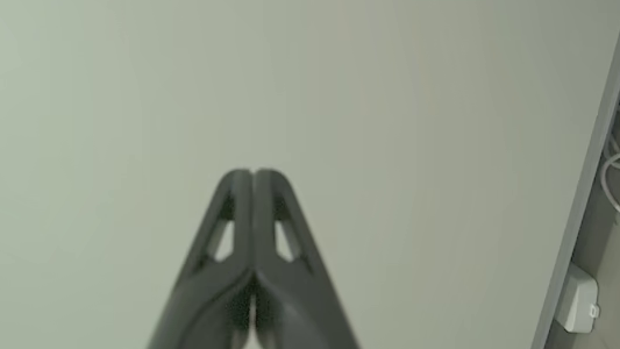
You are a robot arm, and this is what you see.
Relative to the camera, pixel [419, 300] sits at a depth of 914 mm.
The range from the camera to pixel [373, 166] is 801 mm.
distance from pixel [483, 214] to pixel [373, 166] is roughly 181 mm
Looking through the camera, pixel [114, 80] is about 719 mm away.
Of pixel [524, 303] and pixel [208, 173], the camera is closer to pixel [208, 173].
